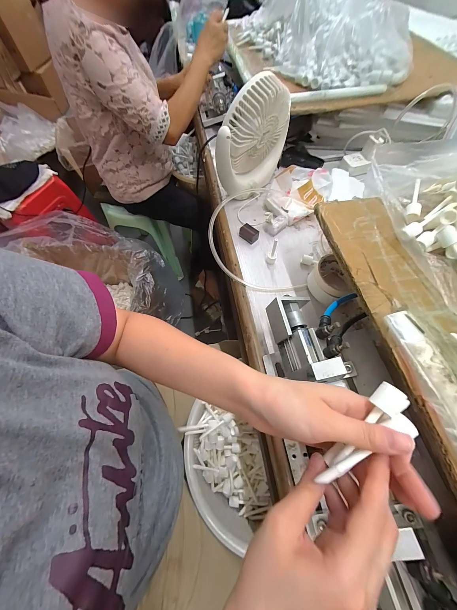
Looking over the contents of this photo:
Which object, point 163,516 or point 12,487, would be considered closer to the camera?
point 12,487

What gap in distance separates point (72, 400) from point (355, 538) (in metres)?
0.224

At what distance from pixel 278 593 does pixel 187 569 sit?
0.353 meters

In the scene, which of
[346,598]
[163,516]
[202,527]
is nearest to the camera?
[346,598]

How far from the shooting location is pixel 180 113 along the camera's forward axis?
57.0cm

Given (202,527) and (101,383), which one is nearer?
(101,383)

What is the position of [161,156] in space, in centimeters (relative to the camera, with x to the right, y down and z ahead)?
(-22.9, -50.6, 78.7)

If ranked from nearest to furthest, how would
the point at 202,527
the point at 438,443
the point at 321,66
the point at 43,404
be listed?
the point at 43,404 → the point at 438,443 → the point at 202,527 → the point at 321,66

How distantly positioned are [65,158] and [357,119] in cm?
128.3

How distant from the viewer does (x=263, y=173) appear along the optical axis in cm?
57.4

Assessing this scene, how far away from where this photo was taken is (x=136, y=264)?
0.787 meters

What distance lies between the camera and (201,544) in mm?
394

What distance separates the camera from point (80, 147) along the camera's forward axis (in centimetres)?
111.0

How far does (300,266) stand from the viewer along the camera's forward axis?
0.485 m

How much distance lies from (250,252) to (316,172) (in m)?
0.233

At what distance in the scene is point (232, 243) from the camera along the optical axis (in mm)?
506

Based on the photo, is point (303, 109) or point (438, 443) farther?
point (303, 109)

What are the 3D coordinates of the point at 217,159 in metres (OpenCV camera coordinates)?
(-0.024, -0.314, 0.498)

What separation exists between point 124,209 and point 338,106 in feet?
2.641

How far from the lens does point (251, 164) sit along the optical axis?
53.6 centimetres

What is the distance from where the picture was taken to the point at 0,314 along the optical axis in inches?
6.45

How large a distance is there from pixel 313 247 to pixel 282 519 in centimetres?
46.9

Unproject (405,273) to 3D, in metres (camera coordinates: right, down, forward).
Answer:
(0.227, -0.040, 0.296)
